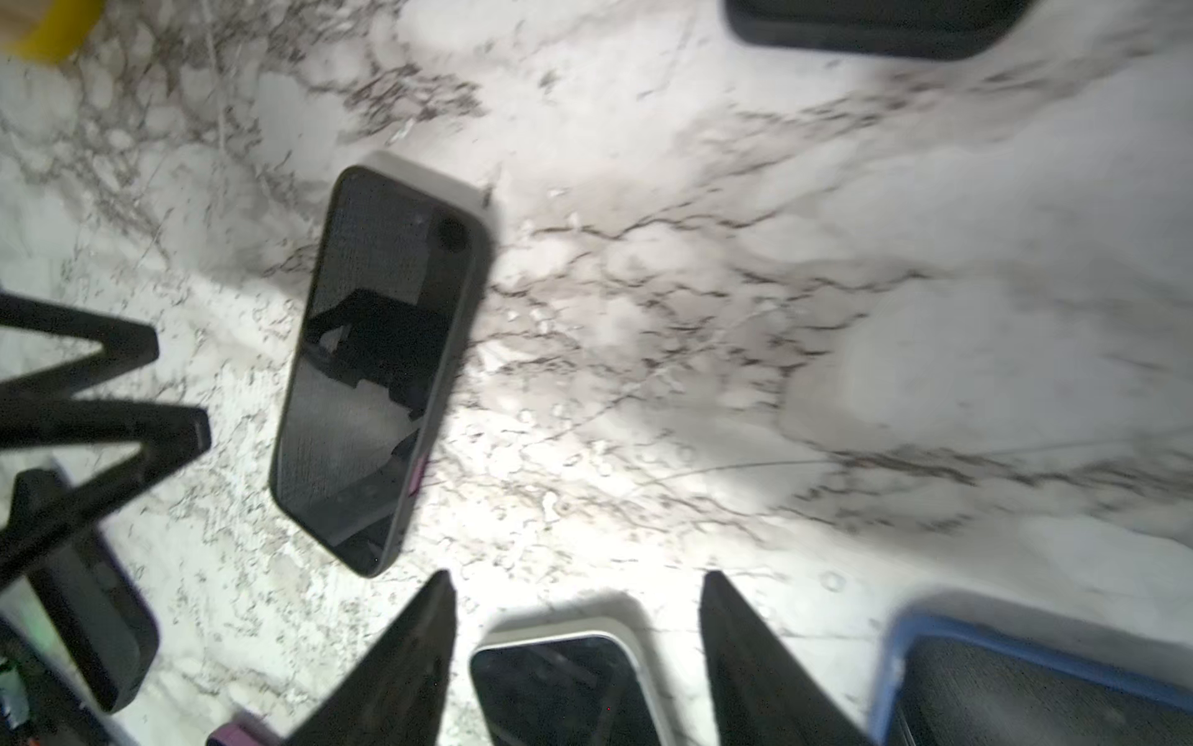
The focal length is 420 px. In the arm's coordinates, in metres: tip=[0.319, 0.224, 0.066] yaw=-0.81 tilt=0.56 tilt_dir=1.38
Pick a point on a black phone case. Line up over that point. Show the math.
Black phone case: pixel (445, 193)
Spot straight below the gripper: (628, 511)
Error right in the picture ≈ -0.072 m
Error up in the picture ≈ 0.110 m
Picture right, in the arm's axes = (cos(yaw), sin(yaw)) = (cos(-0.81), sin(-0.81)) = (0.689, -0.724)
Picture up, in the arm's axes = (-sin(yaw), cos(yaw)) = (0.724, 0.689)
Move = error right × picture right + error up × picture up = -0.072 × (0.689, -0.724) + 0.110 × (0.724, 0.689) = (0.030, 0.128) m
Target = tip + move = (0.319, 0.224) + (0.030, 0.128) = (0.349, 0.352) m
Length of the move = √(0.030² + 0.128²) = 0.131 m
Lined up already (within 0.02 m)? 0.131 ≥ 0.02, so no
